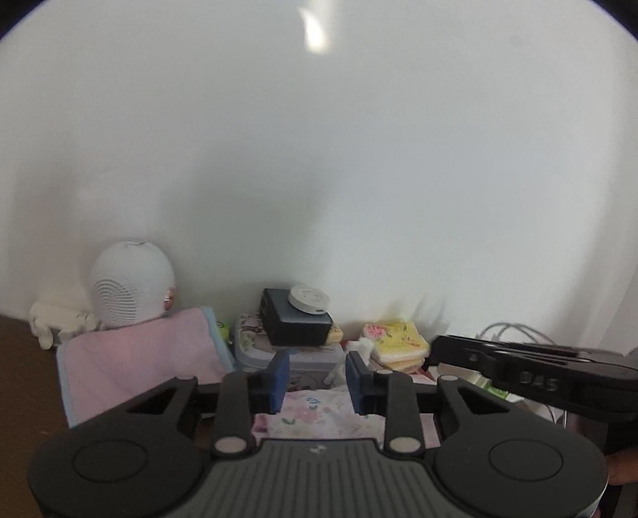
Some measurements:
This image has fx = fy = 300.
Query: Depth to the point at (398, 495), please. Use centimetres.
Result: 4.4 cm
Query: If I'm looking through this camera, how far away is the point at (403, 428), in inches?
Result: 2.6 in
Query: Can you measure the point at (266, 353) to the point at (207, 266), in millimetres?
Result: 105 mm
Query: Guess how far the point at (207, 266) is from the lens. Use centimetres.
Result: 28.5 cm
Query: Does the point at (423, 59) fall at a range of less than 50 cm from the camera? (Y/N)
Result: Y
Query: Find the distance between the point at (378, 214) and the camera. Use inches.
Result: 11.9 in
